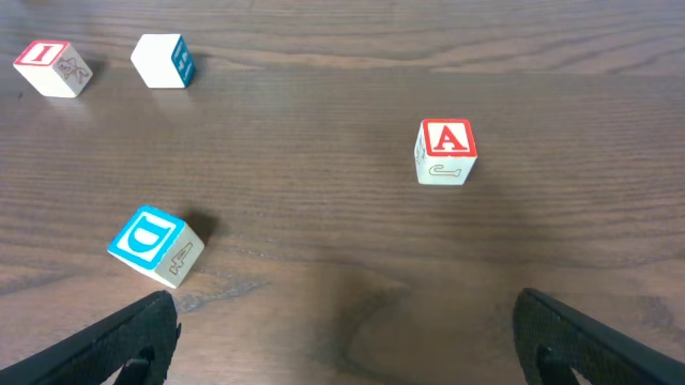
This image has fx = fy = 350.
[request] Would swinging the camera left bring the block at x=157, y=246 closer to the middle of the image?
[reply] Yes
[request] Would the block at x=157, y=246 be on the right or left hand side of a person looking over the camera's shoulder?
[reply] Left
